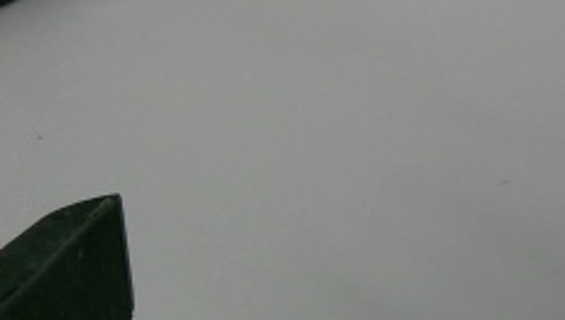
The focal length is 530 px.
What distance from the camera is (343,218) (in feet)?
0.818

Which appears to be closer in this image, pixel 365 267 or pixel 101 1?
pixel 365 267

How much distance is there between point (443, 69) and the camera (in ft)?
1.053

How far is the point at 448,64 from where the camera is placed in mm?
324

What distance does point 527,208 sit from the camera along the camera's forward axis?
0.238 m

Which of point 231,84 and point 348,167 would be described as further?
point 231,84

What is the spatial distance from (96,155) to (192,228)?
84 mm

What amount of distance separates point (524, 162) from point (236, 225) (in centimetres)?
14.7

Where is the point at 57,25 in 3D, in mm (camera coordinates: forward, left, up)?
(416, 167, 100)

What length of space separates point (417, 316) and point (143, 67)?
245mm

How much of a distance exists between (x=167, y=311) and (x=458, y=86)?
0.203 metres

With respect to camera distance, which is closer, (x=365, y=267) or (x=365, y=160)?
(x=365, y=267)

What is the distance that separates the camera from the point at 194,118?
0.317 meters

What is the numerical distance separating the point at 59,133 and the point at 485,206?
0.794 ft

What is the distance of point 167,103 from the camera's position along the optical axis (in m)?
0.331

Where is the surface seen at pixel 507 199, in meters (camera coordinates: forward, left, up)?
(0.244, -0.107, -0.019)

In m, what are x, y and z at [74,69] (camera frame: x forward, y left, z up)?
(0.370, 0.138, 0.060)

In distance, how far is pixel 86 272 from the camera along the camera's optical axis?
80 mm

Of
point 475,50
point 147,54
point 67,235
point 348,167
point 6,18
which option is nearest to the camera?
point 67,235

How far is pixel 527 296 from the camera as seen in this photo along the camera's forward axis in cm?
20.7

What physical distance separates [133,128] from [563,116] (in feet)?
0.796

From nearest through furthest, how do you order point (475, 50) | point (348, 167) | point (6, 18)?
point (348, 167), point (475, 50), point (6, 18)

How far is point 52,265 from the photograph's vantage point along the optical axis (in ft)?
0.238
